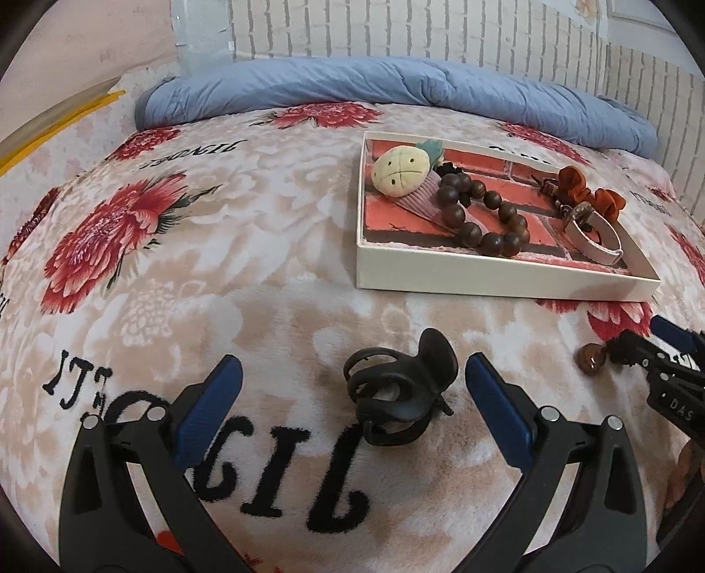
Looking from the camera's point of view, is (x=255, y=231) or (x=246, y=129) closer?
(x=255, y=231)

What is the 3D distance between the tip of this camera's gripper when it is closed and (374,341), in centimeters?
2.5

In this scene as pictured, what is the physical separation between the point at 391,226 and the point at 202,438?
0.636ft

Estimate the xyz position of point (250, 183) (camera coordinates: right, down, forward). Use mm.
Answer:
(-117, -112, 285)

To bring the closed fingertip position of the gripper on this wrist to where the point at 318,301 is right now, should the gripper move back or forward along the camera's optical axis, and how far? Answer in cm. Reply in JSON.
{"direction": "forward", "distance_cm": 3.7}

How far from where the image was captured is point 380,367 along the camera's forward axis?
11.4 cm

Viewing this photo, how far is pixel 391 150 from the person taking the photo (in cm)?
23.1

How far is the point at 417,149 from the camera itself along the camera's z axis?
221 mm

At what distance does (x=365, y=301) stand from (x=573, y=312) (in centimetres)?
16.8

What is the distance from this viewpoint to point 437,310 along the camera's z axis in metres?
0.167

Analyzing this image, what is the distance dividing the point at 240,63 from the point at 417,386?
0.988 meters

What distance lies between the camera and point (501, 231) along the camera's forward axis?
0.221 m

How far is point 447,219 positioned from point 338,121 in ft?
1.337

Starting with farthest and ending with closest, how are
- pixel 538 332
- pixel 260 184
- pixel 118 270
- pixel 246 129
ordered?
pixel 246 129 > pixel 260 184 > pixel 118 270 > pixel 538 332

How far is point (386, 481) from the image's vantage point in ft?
0.325

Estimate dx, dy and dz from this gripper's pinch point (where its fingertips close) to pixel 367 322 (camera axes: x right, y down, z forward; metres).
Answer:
(0.009, -0.010, 0.030)

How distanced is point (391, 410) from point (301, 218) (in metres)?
0.179

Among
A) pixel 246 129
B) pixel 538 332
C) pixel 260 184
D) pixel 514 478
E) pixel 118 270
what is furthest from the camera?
pixel 246 129

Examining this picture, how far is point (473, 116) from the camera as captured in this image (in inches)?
23.43

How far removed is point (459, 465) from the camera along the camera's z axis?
0.103 m

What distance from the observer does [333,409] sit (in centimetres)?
12.4

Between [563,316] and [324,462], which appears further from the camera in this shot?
[563,316]

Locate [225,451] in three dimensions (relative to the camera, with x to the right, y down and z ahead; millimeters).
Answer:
(-62, 84, 104)

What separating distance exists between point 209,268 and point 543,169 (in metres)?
0.440

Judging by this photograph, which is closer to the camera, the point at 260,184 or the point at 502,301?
the point at 502,301

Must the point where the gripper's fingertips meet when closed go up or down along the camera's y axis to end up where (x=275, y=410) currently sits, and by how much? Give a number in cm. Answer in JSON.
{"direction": "down", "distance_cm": 3.0}

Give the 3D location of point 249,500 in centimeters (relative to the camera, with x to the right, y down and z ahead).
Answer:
(-4.7, 10.1, 8.7)
